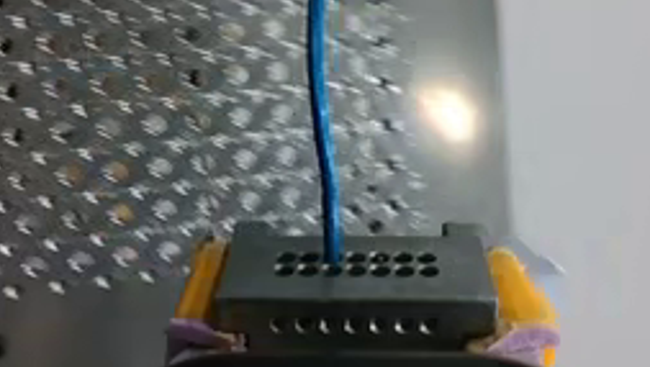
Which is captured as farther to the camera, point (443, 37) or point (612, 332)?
point (612, 332)

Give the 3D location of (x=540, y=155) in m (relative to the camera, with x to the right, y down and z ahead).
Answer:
(0.114, -0.015, 0.407)

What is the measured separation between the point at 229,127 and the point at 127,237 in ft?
0.230

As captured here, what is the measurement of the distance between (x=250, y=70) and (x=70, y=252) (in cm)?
11.8

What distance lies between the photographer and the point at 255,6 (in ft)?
1.178

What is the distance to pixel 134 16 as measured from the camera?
351mm

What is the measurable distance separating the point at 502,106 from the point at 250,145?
12.7cm

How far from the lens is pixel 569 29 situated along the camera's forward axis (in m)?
0.397

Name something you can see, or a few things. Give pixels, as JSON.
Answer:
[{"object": "thin blue cable", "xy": [319, 83]}, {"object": "black multi-hole connector block", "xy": [353, 291]}]

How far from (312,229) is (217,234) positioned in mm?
46

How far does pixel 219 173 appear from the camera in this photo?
36.7cm

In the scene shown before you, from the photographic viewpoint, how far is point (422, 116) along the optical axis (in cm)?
37.8

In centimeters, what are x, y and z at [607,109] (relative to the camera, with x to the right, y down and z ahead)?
(15.1, -4.0, 40.8)

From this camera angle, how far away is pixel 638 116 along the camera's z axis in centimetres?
41.3

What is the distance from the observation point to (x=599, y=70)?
0.404 m

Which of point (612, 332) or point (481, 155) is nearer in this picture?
point (481, 155)

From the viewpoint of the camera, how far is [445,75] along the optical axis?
1.236ft

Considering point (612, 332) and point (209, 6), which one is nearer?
point (209, 6)
